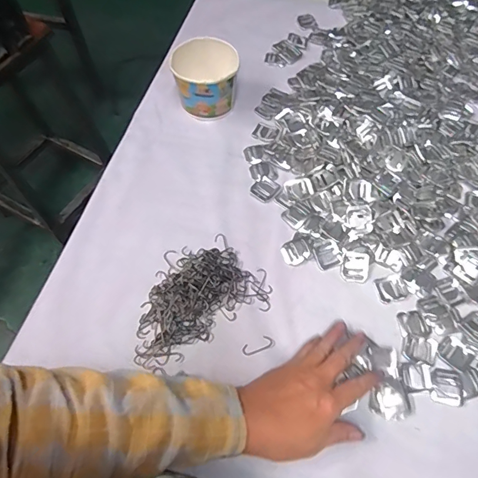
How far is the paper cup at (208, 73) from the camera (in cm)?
58.5
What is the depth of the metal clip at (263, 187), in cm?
54.3
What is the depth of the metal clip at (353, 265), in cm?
49.1
